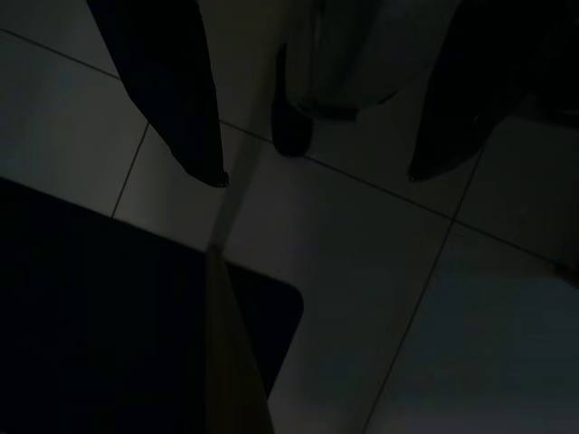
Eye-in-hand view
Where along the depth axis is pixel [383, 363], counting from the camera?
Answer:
70.3 cm
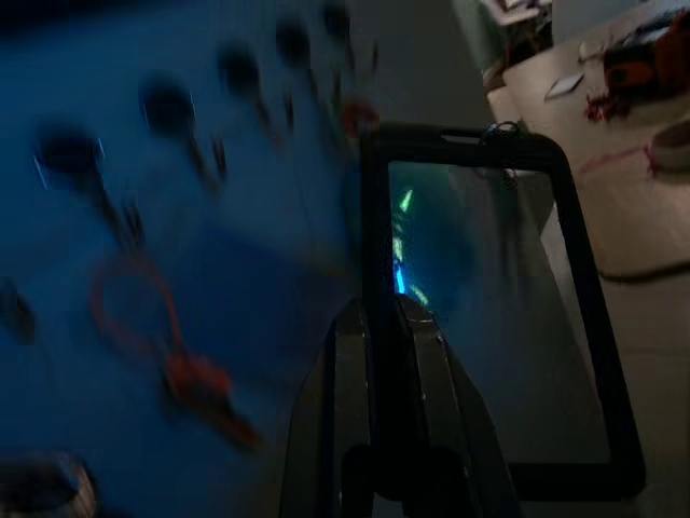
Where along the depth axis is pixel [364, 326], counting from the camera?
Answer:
9.0 cm
